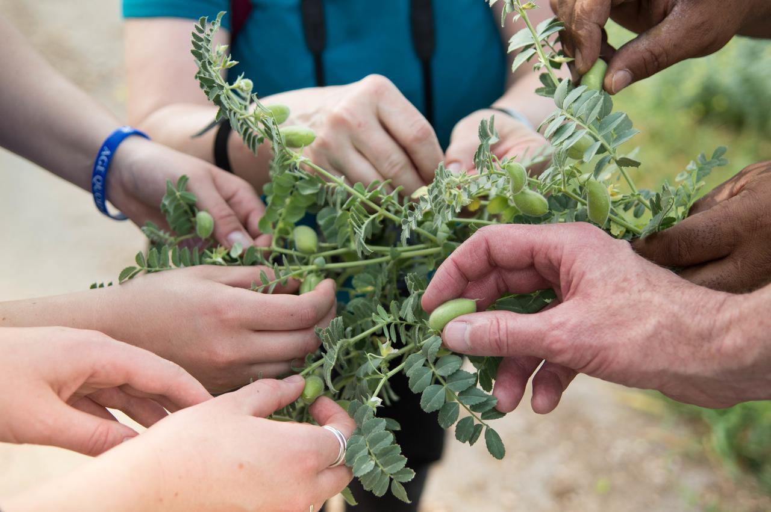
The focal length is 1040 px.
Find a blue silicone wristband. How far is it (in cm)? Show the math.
Pixel: (105, 167)
Opposite edges: (98, 209), (121, 126)
Size in pixels = √((121 − 98)² + (209 − 126)²) = 86 px
Physical size ≈ 5.7 cm
Distance = focal length × physical size ÷ size in pixels = 1040 × 5.7 ÷ 86 = 68.9 cm
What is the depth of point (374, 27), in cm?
73.9
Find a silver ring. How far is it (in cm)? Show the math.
Pixel: (341, 445)
Opposite edges: (335, 428), (341, 464)
Size in pixels = √((341 − 335)² + (464 − 428)²) = 36 px
Physical size ≈ 1.8 cm
Distance = focal length × physical size ÷ size in pixels = 1040 × 1.8 ÷ 36 = 52.0 cm
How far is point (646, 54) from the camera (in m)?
0.553
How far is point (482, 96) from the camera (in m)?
0.787
